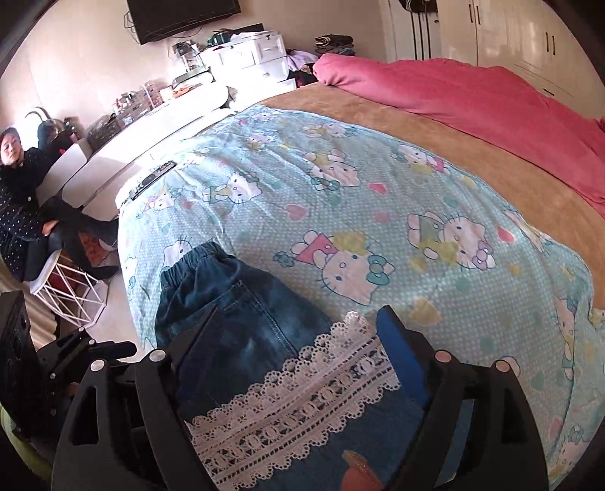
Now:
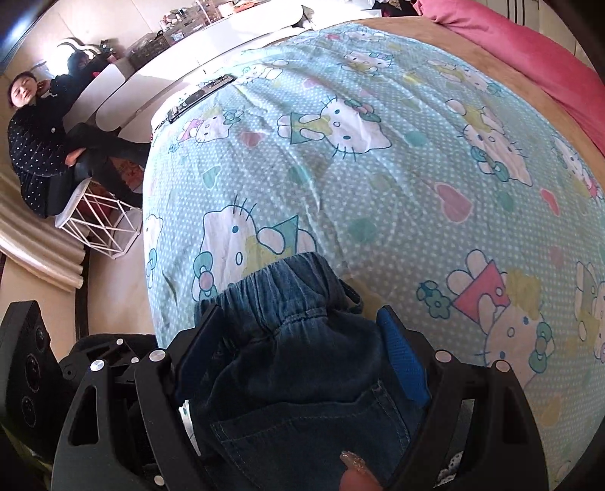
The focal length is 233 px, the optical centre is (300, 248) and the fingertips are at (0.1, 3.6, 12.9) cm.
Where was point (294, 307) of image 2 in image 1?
[202, 255]
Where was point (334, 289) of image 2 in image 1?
[220, 250]
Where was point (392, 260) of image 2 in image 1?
[259, 246]
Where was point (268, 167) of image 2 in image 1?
[197, 218]
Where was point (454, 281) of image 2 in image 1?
[295, 248]
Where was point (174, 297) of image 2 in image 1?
[148, 297]
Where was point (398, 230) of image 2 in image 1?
[262, 233]
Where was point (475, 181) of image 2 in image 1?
[312, 196]
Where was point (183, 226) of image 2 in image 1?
[152, 257]
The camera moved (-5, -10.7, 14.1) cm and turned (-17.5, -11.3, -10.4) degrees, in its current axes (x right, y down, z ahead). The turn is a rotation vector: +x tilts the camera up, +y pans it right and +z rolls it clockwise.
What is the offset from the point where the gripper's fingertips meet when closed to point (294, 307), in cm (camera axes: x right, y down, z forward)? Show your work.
Match in image 1: (202, 255)
Lens distortion: small
With the camera's turn undone = (202, 255) rotated by (17.5, 11.3, 10.4) degrees = (256, 170)
Parallax in y = 170 − 307 = -137 px
Pixels from centre = 170 − 248 = -78 px
Depth = (focal length × move down − pixels from centre × move ahead) ÷ parallax = (233 × (-10.7) − (-78) × 14.1) ÷ (-137) = (-2493.1 − (-1099.8)) ÷ (-137) = -1393.3 ÷ (-137) = 10.2 cm
Right of the camera = (x − centre x) × depth ÷ focal length = (294 − 300) × 10.2 ÷ 233 = -0.3 cm
Down from the camera = (y − centre y) × depth ÷ focal length = (307 − 248) × 10.2 ÷ 233 = 2.6 cm
Offset = (right, down, depth) − fingertips = (-0.3, 2.6, 10.2) − (0.1, 3.6, 12.9) = (-0.4, -1.0, -2.7) cm
Would the fingertips close on that exact spot? maybe
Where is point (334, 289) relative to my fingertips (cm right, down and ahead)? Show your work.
Match in image 1: (220, 250)
Lens distortion: small
With the camera's turn undone = (220, 250) rotated by (17.5, 11.3, 10.4) degrees = (273, 168)
Parallax in y = 168 − 289 = -121 px
Pixels from centre = 168 − 248 = -80 px
Depth = (focal length × move down − pixels from centre × move ahead) ÷ parallax = (233 × (-10.7) − (-80) × 14.1) ÷ (-121) = (-2493.1 − (-1128)) ÷ (-121) = -1365.1 ÷ (-121) = 11.3 cm
Right of the camera = (x − centre x) × depth ÷ focal length = (334 − 300) × 11.3 ÷ 233 = 1.6 cm
Down from the camera = (y − centre y) × depth ÷ focal length = (289 − 248) × 11.3 ÷ 233 = 2.0 cm
Offset = (right, down, depth) − fingertips = (1.6, 2.0, 11.3) − (0.1, 3.6, 12.9) = (1.5, -1.6, -1.6) cm
Would the fingertips close on that exact spot? no
